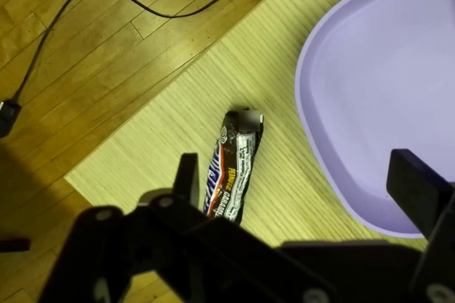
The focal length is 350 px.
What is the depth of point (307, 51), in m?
0.224
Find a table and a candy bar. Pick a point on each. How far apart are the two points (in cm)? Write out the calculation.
Table: at (162, 133), depth ≈ 27.1 cm
Candy bar: at (232, 168), depth ≈ 25.2 cm
Offset in the image plane ≈ 5.9 cm
Depth offset = 27.1 - 25.2 = 1.9 cm
Straight-line distance = √(offset in the image plane² + depth offset²) = √(5.9² + 1.9²) = 6.2 cm
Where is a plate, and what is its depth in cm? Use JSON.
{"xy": [389, 76], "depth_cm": 25.0}
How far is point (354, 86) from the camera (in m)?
0.253
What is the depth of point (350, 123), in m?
0.261
